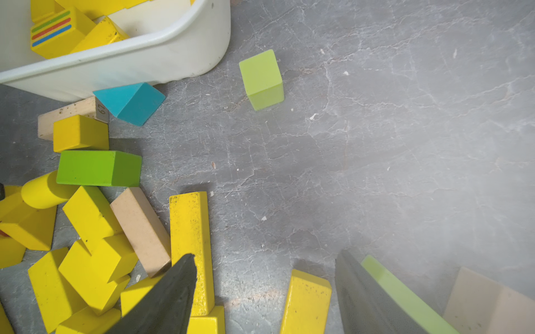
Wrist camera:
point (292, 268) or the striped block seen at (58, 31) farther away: striped block seen at (58, 31)
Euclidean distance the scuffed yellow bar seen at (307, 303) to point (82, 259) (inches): 7.8
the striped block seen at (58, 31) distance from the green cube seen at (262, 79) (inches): 9.0
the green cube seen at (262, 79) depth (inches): 5.9
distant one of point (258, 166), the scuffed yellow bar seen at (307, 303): point (258, 166)
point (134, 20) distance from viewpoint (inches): 8.7
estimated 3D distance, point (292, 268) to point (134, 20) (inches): 11.9
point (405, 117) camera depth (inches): 6.2
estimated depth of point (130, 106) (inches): 6.8
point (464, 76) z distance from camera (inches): 6.1
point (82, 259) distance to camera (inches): 6.7
